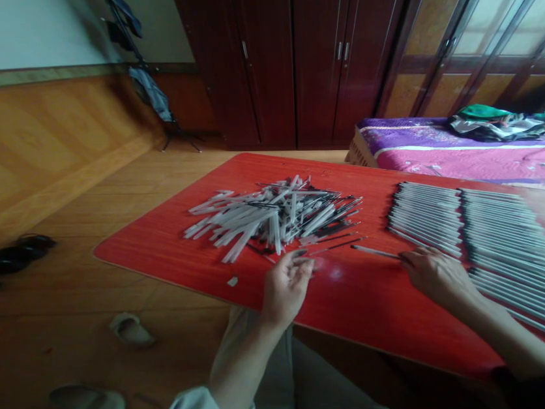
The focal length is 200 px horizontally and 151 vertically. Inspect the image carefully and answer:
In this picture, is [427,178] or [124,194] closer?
[427,178]

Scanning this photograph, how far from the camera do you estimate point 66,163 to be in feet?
5.970

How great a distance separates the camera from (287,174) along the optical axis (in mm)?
613

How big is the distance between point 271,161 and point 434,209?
513 mm

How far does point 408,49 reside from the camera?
3.789ft

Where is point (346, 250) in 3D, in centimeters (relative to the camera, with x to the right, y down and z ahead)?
(14.3, 11.4, 37.9)

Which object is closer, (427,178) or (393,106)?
(427,178)

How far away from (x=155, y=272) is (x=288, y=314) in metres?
0.265

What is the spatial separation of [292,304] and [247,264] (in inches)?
5.42

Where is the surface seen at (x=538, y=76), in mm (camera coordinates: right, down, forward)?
(1942, -1242, 1050)

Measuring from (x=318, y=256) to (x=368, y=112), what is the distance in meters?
1.879

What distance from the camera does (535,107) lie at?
131.3 cm

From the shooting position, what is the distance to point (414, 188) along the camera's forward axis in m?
0.484

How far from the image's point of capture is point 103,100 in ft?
6.084

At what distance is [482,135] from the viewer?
38.81 inches

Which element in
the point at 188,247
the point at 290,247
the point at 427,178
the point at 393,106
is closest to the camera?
the point at 290,247

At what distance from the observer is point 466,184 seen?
18.89 inches

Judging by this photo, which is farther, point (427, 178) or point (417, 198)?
point (427, 178)

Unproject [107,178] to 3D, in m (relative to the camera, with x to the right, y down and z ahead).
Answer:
(-1.396, -0.321, 2.036)

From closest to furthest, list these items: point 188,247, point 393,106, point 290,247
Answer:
point 290,247, point 188,247, point 393,106

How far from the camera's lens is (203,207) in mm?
532

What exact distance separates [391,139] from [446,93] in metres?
1.037

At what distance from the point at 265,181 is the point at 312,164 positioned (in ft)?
0.599
